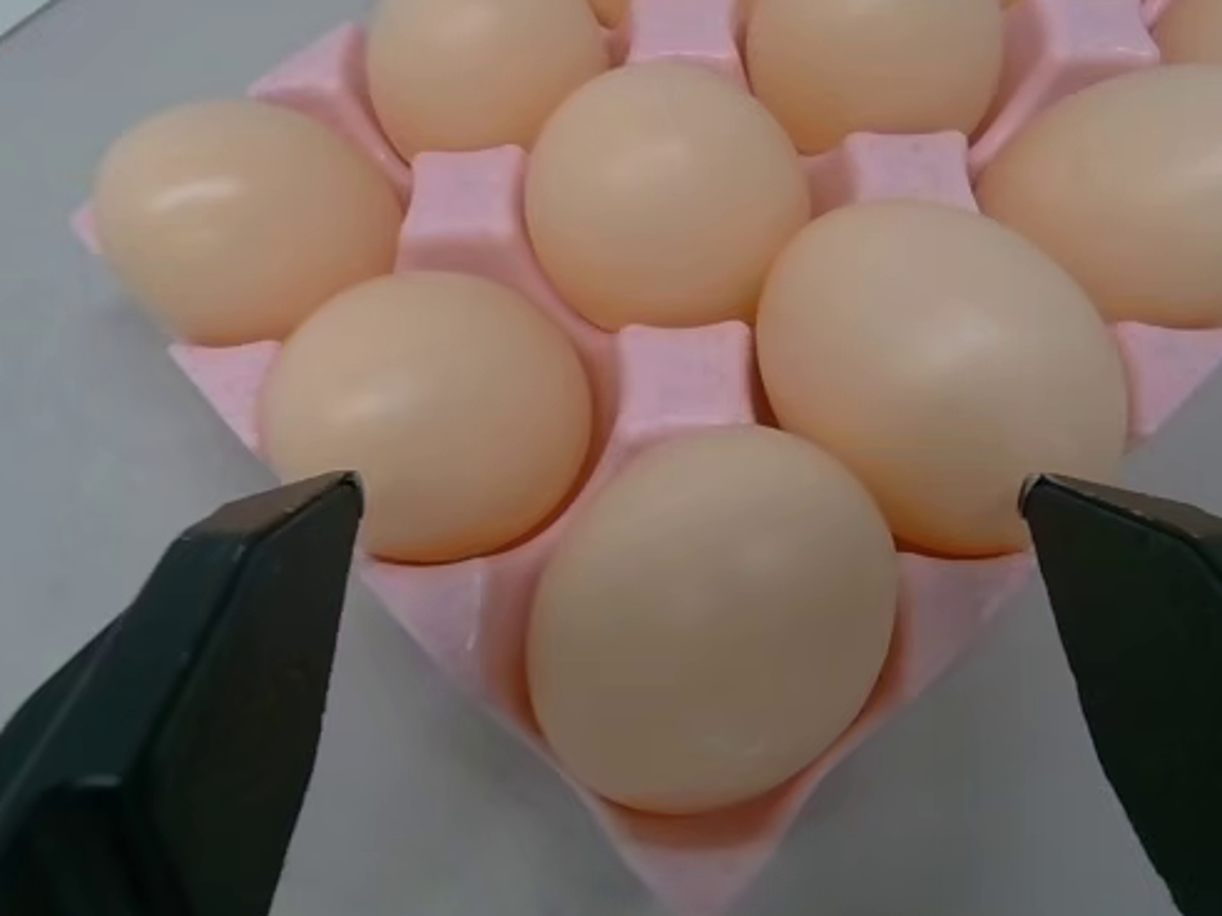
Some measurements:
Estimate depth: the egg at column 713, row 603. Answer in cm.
9.7 centimeters or so.

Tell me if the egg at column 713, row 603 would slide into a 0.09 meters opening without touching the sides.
yes

